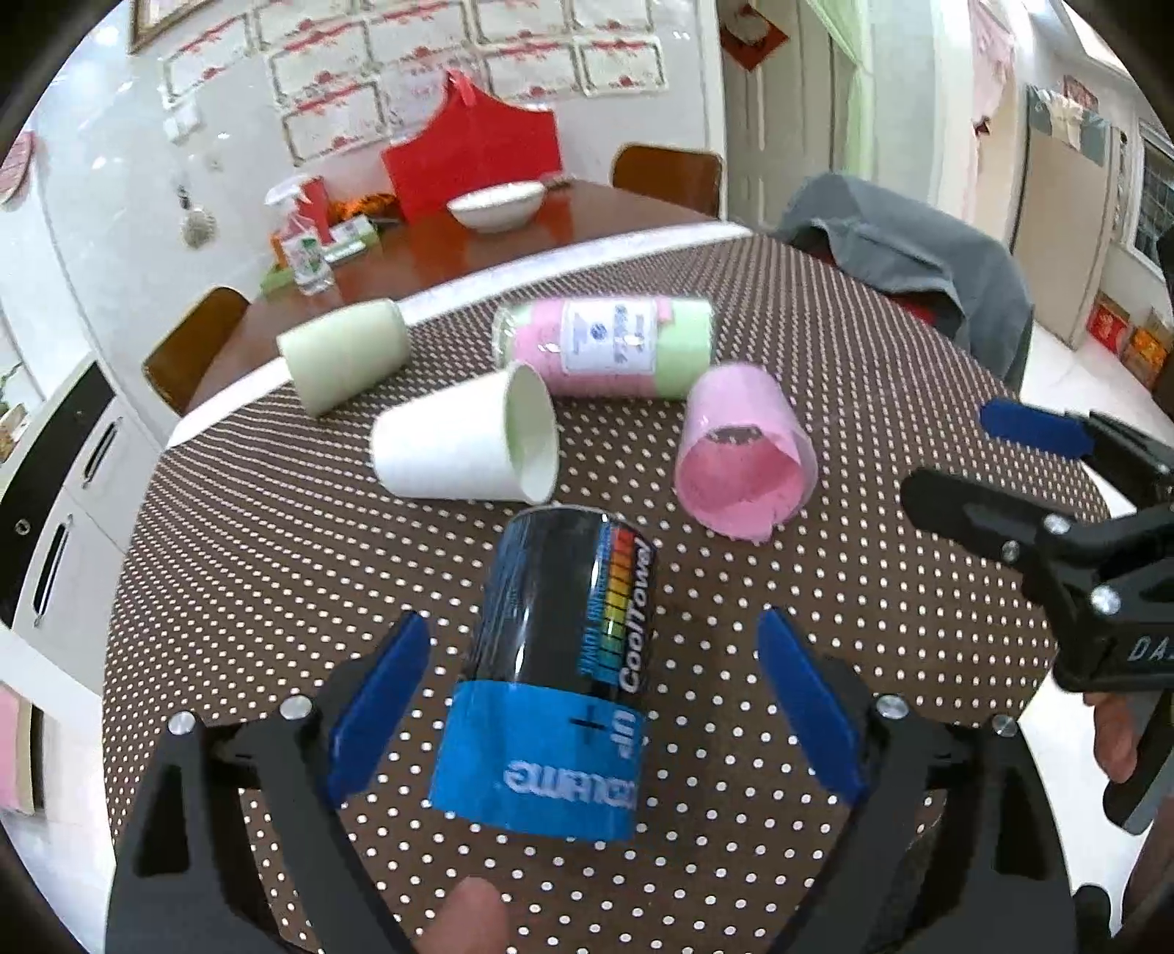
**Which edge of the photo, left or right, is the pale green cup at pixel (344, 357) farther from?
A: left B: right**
B

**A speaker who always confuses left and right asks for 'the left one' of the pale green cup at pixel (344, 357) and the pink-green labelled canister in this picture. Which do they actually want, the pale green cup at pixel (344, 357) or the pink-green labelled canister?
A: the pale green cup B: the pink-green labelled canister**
B

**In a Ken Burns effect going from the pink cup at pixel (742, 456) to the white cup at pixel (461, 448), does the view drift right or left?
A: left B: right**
A

